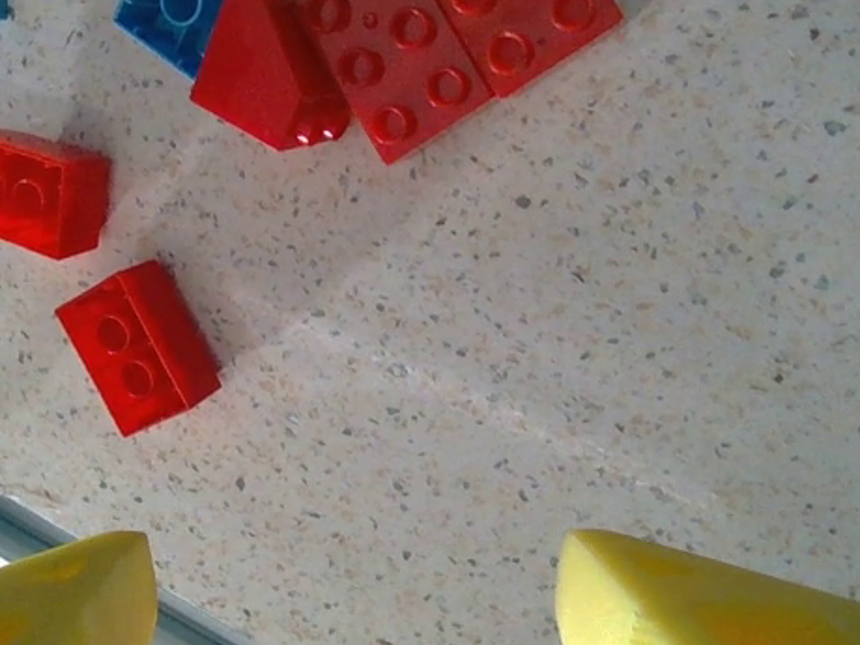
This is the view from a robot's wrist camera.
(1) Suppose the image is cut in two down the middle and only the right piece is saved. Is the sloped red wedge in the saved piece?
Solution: No.
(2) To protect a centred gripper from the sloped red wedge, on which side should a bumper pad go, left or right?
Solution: Left.
